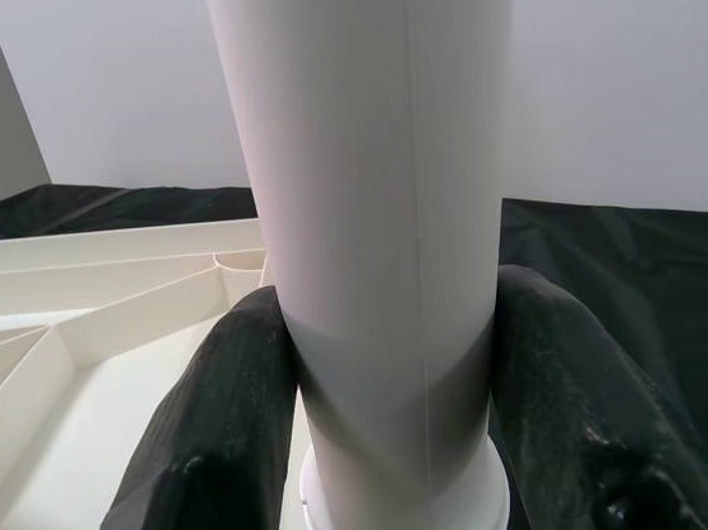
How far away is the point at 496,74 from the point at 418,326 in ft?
0.110

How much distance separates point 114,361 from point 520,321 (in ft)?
0.969

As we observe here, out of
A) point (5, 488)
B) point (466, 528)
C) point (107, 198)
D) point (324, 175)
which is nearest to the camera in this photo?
point (324, 175)

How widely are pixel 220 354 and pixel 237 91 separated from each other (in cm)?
3.5

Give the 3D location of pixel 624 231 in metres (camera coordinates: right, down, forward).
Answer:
(0.247, -0.031, 0.466)

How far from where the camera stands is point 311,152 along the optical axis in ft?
0.199

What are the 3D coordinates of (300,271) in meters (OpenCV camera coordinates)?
(-0.007, 0.001, 0.070)

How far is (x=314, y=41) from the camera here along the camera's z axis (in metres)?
0.055

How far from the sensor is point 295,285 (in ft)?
0.236

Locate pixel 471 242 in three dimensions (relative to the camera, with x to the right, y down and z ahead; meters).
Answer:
(0.015, -0.003, 0.067)

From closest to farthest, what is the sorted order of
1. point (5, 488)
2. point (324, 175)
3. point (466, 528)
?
point (324, 175)
point (466, 528)
point (5, 488)

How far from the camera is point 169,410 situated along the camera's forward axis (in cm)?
6.3

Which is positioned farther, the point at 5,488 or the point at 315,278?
the point at 5,488

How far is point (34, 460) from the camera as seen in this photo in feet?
0.820

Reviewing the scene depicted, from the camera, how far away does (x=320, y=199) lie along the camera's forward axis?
63mm

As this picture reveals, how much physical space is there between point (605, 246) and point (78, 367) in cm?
42.4

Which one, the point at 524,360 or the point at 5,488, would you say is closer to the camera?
the point at 524,360

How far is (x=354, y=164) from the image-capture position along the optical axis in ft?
0.196

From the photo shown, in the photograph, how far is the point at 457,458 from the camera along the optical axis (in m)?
0.084

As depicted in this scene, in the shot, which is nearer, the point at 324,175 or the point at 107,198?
the point at 324,175

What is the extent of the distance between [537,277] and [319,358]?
38mm

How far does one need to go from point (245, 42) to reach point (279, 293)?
0.036 metres

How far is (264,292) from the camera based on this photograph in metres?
0.086
